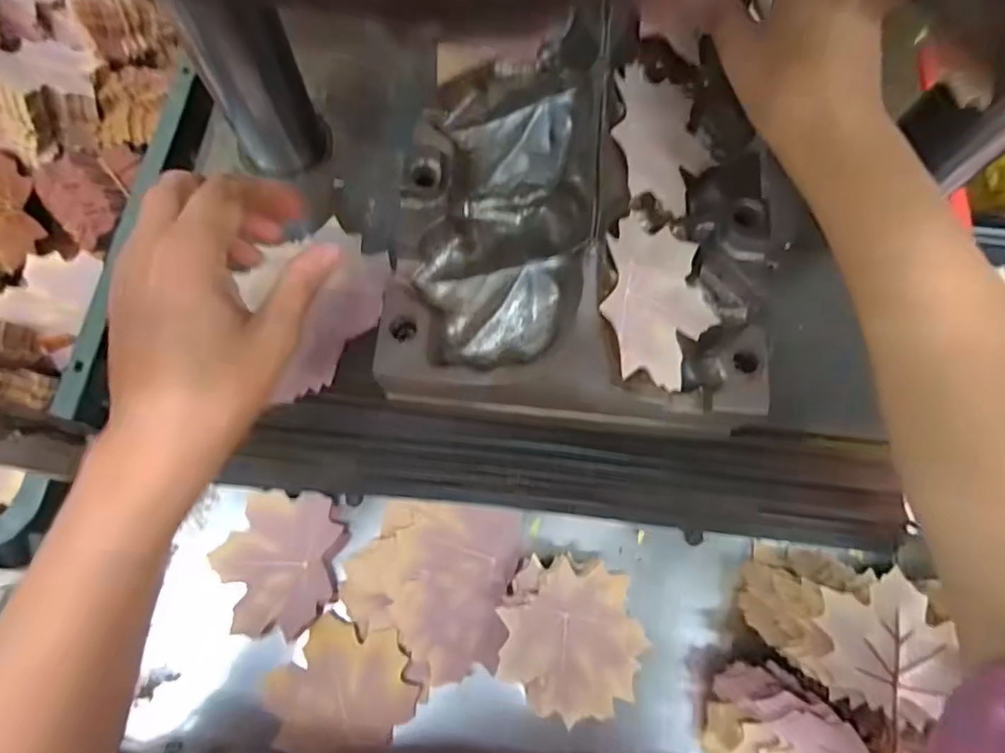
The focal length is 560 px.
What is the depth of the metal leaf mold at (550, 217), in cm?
29.2
